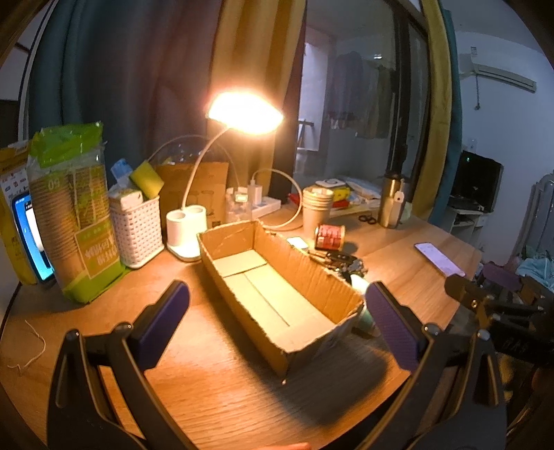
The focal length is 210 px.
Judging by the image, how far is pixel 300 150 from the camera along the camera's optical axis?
8.203 ft

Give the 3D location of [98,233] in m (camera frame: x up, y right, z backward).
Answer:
(-0.015, -0.270, -0.244)

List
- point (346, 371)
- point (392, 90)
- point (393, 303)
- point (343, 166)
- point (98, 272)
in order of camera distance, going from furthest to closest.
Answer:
point (343, 166)
point (392, 90)
point (98, 272)
point (346, 371)
point (393, 303)

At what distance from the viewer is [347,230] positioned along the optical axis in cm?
56.3

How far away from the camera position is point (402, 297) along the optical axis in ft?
1.047

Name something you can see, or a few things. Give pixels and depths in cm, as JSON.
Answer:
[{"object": "wooden desk", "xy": [225, 397], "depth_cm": 16.3}, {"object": "lit desk lamp", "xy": [187, 228], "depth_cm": 40.0}, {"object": "open cardboard box", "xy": [277, 297], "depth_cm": 31.8}]

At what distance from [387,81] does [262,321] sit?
1865 millimetres

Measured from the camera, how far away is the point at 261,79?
493mm

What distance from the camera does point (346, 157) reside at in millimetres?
2277

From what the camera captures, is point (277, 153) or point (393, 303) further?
point (277, 153)

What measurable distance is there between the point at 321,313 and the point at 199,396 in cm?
20.6

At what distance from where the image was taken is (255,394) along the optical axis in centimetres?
17.2

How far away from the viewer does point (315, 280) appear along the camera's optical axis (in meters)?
0.298

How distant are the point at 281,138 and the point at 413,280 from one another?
61.7 cm

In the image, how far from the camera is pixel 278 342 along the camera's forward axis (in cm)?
24.2

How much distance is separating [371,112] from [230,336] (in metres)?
1.838

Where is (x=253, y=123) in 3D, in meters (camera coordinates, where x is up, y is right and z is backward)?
(0.169, -0.036, -0.328)

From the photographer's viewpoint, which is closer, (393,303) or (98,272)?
(393,303)
